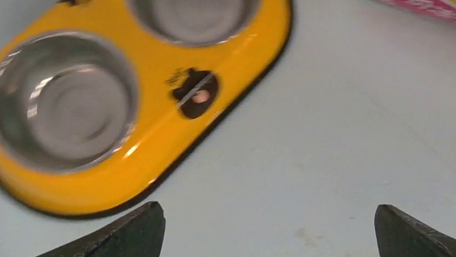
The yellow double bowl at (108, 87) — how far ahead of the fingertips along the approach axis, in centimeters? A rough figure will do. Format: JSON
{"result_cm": 22}
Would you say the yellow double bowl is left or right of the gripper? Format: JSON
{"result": "left"}
